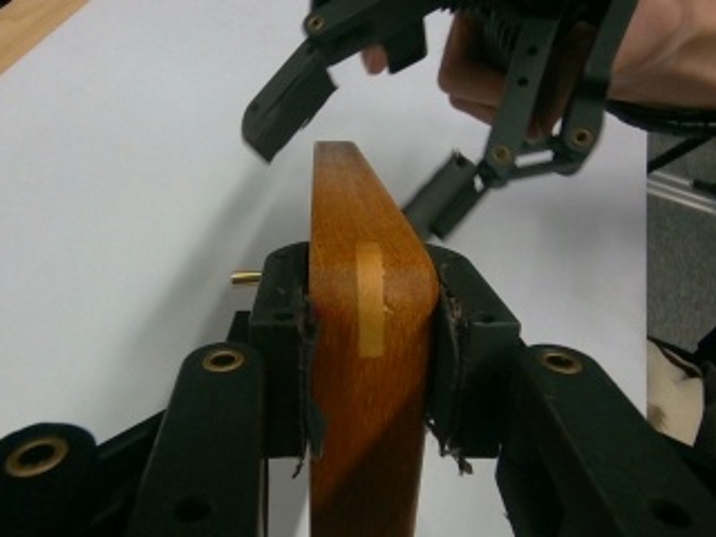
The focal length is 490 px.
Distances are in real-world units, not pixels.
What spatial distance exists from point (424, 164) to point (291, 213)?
10.8 centimetres

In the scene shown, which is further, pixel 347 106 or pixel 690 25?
pixel 347 106

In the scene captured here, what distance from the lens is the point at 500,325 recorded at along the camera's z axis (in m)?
0.077

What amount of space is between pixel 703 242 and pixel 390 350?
4.728 ft

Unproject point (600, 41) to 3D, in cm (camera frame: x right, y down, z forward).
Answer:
(7.2, -6.8, 15.0)

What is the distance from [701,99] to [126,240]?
309mm

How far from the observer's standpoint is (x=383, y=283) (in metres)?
0.082

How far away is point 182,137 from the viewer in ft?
1.147

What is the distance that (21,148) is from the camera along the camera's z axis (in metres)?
0.326

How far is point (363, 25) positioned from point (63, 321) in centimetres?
22.4

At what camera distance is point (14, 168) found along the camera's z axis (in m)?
0.316

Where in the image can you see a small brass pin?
[245,276]

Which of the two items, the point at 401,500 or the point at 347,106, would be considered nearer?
the point at 401,500

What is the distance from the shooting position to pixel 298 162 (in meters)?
0.350

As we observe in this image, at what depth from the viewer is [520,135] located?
0.153 m

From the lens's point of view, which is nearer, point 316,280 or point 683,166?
point 316,280

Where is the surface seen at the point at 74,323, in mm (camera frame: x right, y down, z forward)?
(-161, 31, 263)

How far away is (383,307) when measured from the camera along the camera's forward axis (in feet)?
0.267
